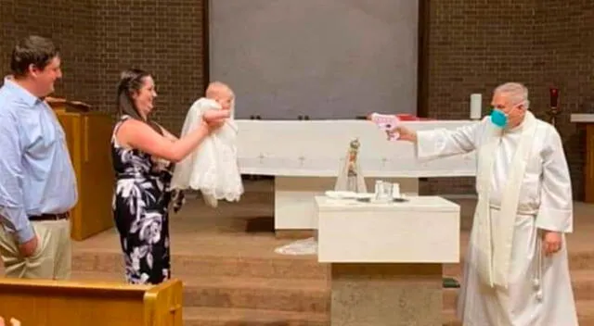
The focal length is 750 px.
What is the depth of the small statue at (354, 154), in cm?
417.6
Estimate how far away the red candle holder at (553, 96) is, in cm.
754.5
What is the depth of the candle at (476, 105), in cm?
532.0
